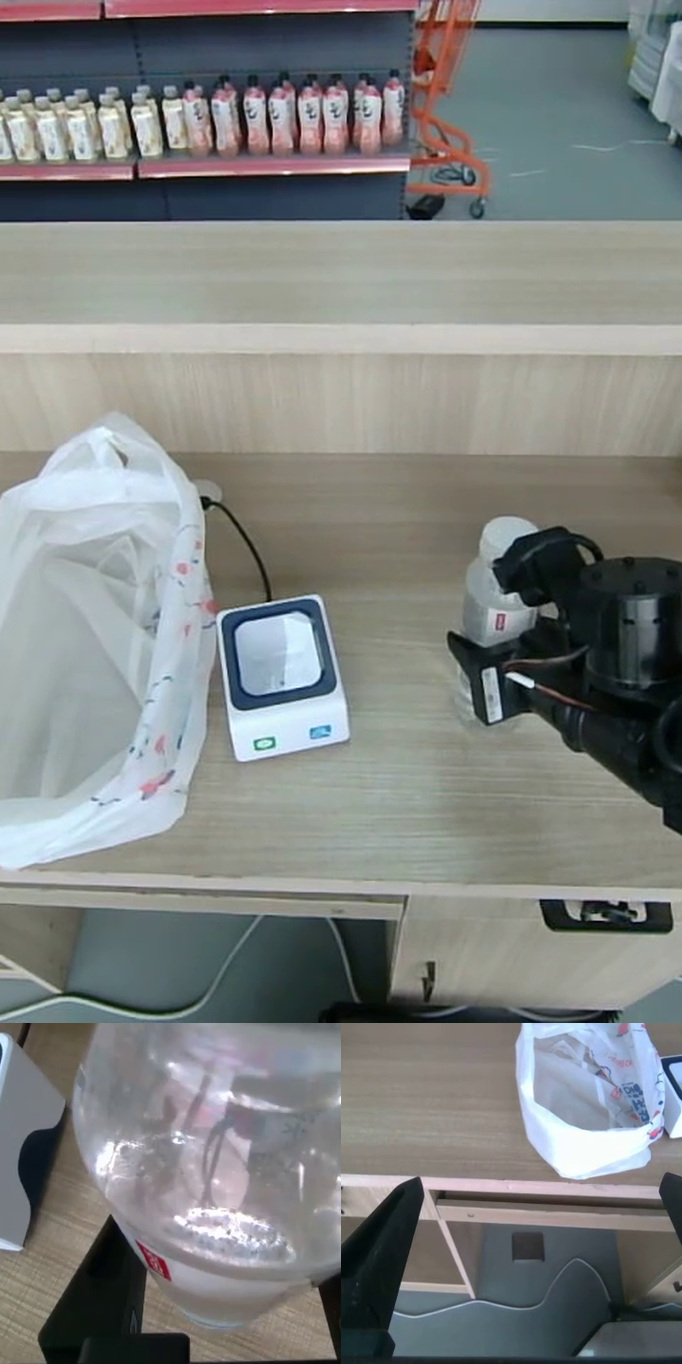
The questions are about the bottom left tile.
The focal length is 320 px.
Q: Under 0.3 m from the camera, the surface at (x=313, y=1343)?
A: Yes.
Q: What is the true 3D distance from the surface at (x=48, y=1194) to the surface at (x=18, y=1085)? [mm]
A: Looks like 65 mm.
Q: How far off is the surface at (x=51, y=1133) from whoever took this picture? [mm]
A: Somewhere near 206 mm.
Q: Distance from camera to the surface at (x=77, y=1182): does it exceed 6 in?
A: Yes.
